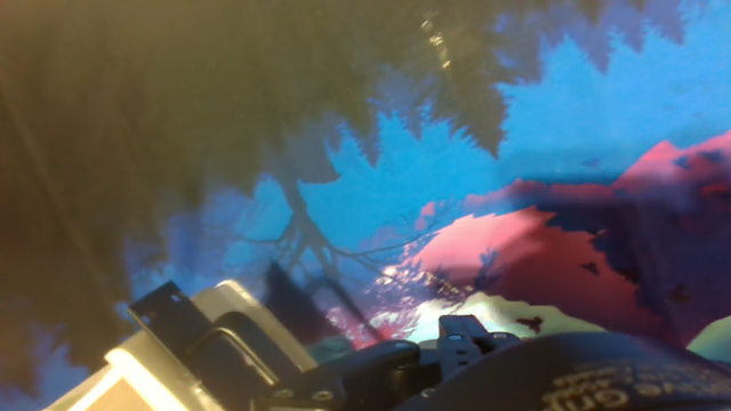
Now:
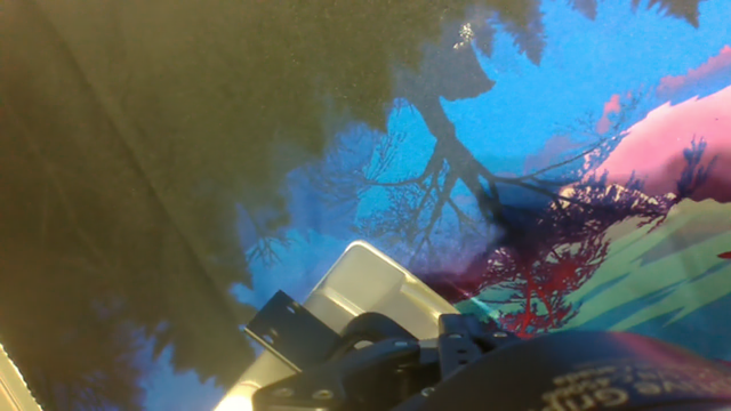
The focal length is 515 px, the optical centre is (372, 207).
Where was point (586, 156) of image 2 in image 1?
[406, 246]
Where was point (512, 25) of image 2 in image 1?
[356, 133]
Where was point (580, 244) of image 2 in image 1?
[397, 315]
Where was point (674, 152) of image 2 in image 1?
[473, 254]
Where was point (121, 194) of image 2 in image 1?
[34, 213]
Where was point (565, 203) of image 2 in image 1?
[388, 280]
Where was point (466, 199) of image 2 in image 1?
[313, 263]
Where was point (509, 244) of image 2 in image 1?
[343, 306]
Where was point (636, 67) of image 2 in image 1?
[449, 183]
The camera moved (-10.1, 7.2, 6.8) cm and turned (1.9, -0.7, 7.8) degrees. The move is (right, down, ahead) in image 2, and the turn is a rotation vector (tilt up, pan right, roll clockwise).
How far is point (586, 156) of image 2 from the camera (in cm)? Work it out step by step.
In image 1: (406, 246)
Lens distortion: small
Without the rotation = (406, 246) rotated by (-1.9, 0.7, -7.8) degrees = (419, 258)
Parallax in x = 419 − 586 = -167 px
Pixels from centre = 419 − 372 = 47 px
Depth = (focal length × move right − pixels from centre × move ahead) / parallax = (515 × (-10.1) − 47 × 6.8) / (-167) = (-5201.5 − 319.6) / (-167) = -5521.1 / (-167) = 33.1 cm
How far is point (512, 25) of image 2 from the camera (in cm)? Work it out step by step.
In image 1: (356, 133)
Lens distortion: small
Without the rotation = (356, 133) rotated by (-1.9, 0.7, -7.8) degrees = (354, 153)
Parallax in x = 354 − 512 = -158 px
Pixels from centre = 354 − 372 = -18 px
Depth = (focal length × move right − pixels from centre × move ahead) / parallax = (515 × (-10.1) − (-18) × 6.8) / (-158) = (-5201.5 − (-122.4)) / (-158) = -5079.1 / (-158) = 32.1 cm
